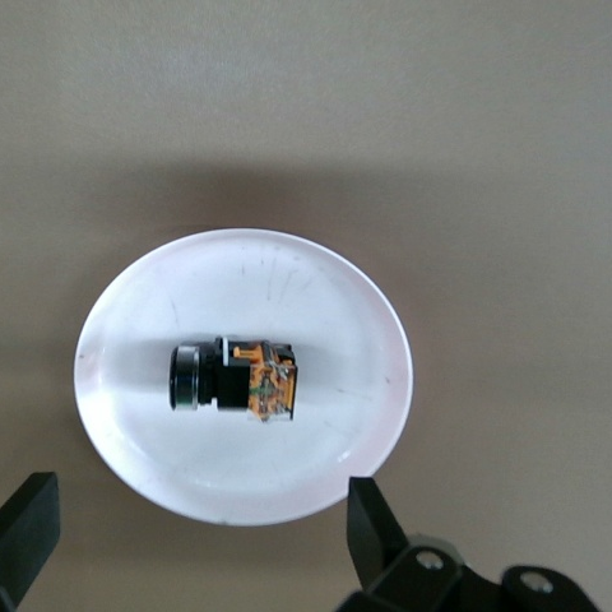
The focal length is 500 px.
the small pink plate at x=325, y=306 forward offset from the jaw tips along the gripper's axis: 11.5 cm
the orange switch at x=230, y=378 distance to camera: 25.6 cm
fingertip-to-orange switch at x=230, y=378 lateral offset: right by 0.6 cm
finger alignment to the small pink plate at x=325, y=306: right by 5.9 cm; up by 4.8 cm
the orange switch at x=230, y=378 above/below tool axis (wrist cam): up by 1.3 cm
